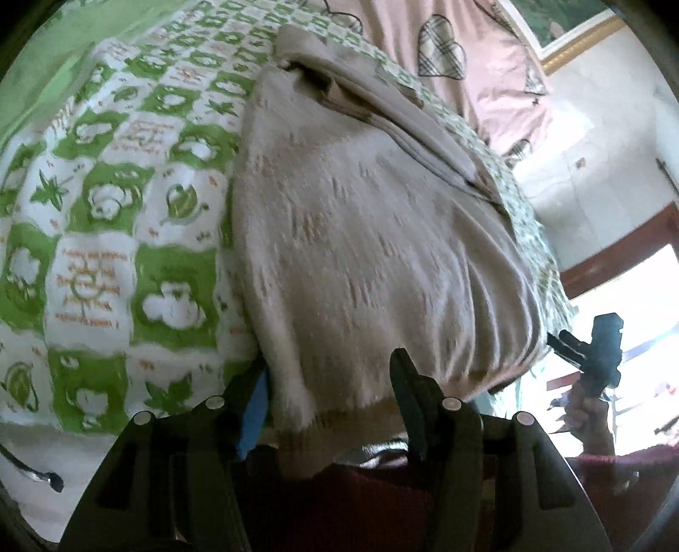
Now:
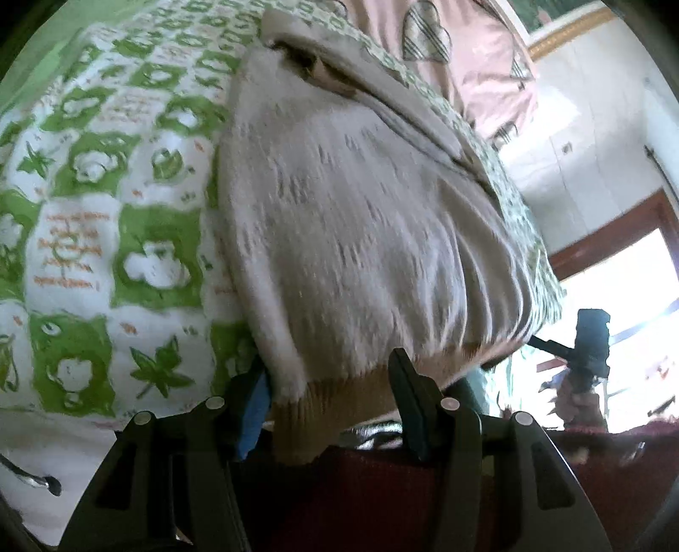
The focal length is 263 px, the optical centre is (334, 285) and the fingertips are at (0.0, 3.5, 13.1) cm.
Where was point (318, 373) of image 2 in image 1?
[325, 406]
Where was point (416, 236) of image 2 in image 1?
[427, 269]
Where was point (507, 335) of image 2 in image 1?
[515, 360]
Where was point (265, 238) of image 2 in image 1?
[279, 280]
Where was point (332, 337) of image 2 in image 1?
[339, 373]
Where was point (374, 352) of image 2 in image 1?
[380, 387]
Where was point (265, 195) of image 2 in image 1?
[279, 234]
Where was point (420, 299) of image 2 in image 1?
[428, 333]
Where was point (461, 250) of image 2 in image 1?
[472, 279]
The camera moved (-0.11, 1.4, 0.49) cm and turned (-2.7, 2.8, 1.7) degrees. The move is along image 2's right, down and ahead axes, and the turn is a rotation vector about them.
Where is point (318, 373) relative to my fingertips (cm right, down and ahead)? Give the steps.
In image 1: (325, 406)
Lens distortion: too large to triangulate
Estimated depth ~ 12.1 cm
Right of the camera ~ -0.7 cm
Down from the camera ~ 4.2 cm
Offset = (right, down, depth) - fingertips = (-0.7, 4.2, 12.1) - (0.0, 3.5, 13.1) = (-0.7, 0.7, -1.0) cm
Would the fingertips close on that exact spot? yes
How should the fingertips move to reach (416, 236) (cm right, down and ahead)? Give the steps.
In image 1: (427, 269)
Lens distortion: too large to triangulate
Estimated depth ~ 19.5 cm
Right of the camera ~ 6.4 cm
Down from the camera ~ -3.9 cm
Offset = (right, down, depth) - fingertips = (6.4, -3.9, 19.5) - (0.0, 3.5, 13.1) = (6.4, -7.4, 6.4) cm
Would the fingertips close on that exact spot? no
